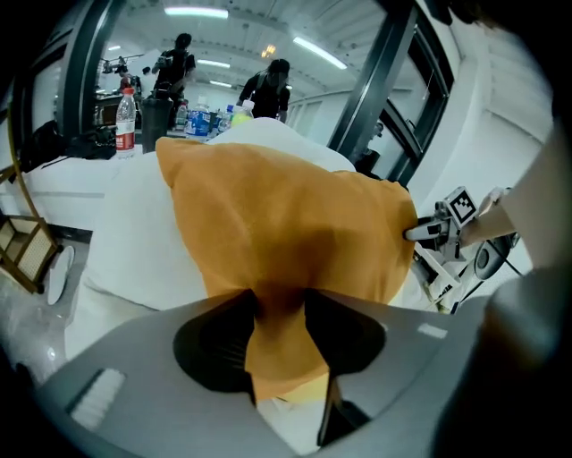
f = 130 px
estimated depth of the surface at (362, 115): 60.1 centimetres
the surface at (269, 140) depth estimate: 23.6 centimetres
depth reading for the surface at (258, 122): 22.3 centimetres
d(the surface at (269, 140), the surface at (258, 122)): 4.4 centimetres
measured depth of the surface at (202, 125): 28.9 centimetres
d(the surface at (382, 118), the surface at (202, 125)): 118.4 centimetres
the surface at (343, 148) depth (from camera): 74.7 centimetres
